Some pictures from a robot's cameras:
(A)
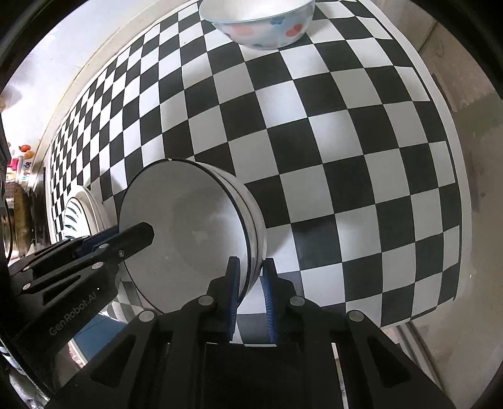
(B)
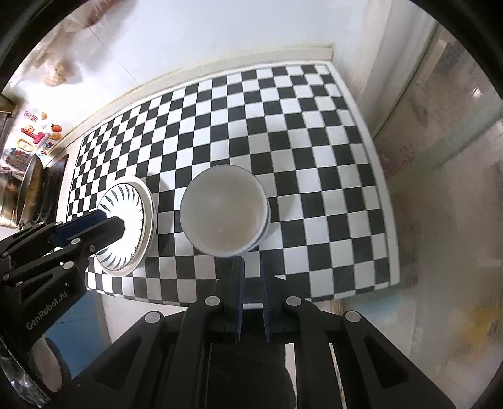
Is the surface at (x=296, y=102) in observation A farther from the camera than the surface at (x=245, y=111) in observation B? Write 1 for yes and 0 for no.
0

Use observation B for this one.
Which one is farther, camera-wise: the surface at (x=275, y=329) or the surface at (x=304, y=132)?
The surface at (x=304, y=132)

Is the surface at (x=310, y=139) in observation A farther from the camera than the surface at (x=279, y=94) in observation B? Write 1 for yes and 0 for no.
0

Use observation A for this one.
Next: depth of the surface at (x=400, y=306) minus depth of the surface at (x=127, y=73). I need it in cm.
-7.9 centimeters

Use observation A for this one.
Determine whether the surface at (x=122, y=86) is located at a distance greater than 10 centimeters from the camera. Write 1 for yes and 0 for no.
1

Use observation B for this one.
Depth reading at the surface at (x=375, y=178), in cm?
27.8 centimeters

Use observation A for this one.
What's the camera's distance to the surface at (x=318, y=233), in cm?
16.8 centimeters

